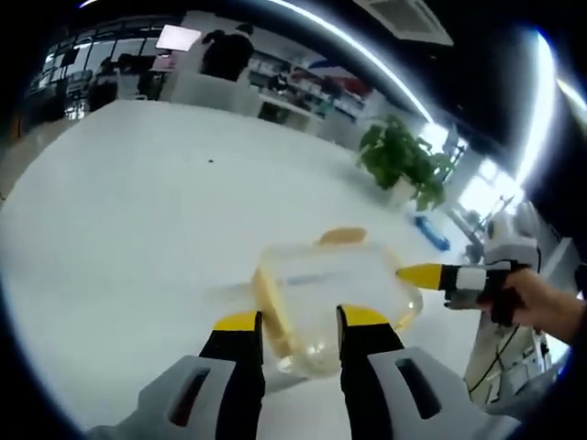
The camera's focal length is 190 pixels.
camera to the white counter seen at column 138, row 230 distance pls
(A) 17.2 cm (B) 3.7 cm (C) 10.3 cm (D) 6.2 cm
A
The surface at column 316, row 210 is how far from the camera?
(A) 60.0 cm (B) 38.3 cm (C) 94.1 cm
B
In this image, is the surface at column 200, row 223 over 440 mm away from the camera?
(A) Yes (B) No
B
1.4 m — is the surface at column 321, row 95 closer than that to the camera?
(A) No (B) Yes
A
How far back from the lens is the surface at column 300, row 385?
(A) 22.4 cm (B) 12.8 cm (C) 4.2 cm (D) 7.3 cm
B
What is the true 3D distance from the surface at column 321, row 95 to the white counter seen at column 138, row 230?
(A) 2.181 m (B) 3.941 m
B
